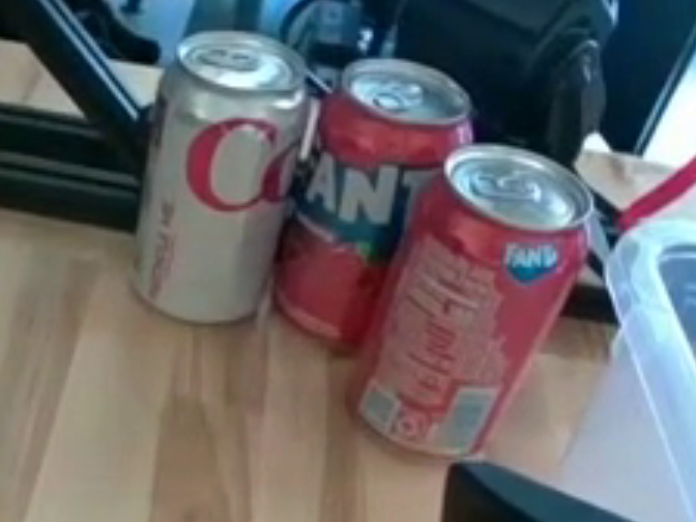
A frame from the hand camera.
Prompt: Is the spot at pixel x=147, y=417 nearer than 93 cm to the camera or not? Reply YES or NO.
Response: YES

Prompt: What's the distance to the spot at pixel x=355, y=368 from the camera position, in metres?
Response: The depth is 0.45 m.

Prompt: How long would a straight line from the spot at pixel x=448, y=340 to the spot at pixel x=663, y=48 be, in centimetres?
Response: Around 188 cm.

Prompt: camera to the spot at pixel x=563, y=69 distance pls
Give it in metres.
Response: It's roughly 0.48 m from the lens.

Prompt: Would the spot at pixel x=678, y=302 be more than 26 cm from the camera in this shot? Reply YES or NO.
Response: YES

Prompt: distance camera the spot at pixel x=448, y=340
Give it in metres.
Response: 0.40 m, roughly.

